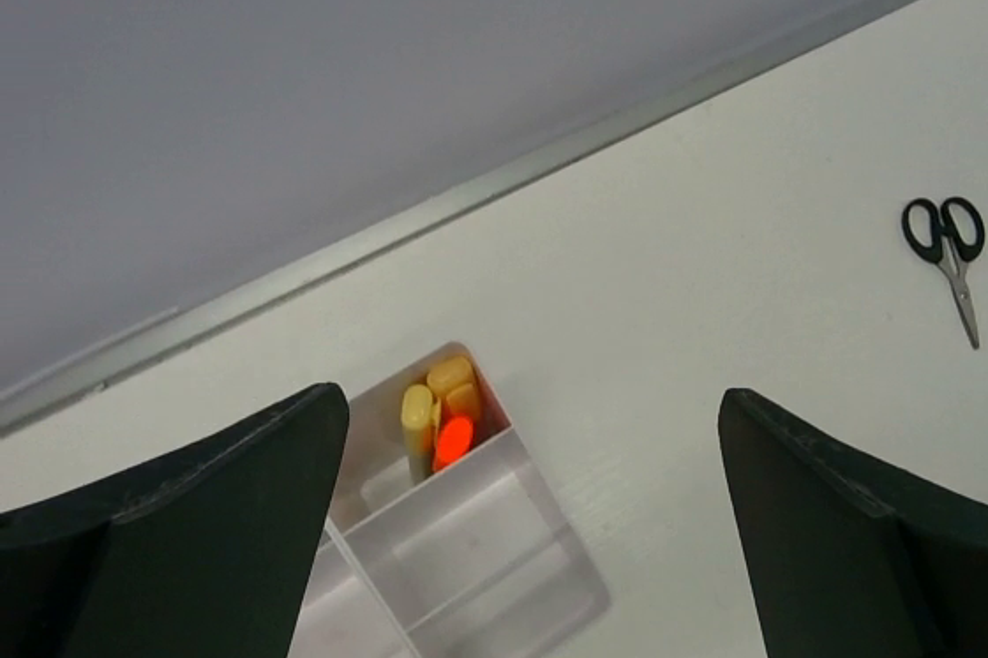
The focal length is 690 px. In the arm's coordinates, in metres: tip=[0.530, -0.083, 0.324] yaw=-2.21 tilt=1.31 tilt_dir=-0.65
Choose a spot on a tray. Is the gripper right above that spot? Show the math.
Tray: at (531, 567)
Where the gripper would land: (535, 551)
Error right in the image ≈ -0.002 m
Error up in the image ≈ -0.009 m
Image right, in the arm's axes = (cos(yaw), sin(yaw)) = (cos(-2.21), sin(-2.21)) = (-0.597, -0.803)
Image up, in the arm's axes = (-sin(yaw), cos(yaw)) = (0.803, -0.597)
Move = error right · image right + error up · image up = -0.002 · (-0.597, -0.803) + (-0.009) · (0.803, -0.597) = (-0.006, 0.007) m
New position = tip + move = (0.530, -0.083) + (-0.006, 0.007) = (0.524, -0.076) m
Distance to move = √((-0.006)² + 0.007²) = 0.009 m
Lined up (within 0.02 m)? 0.009 < 0.02, so yes
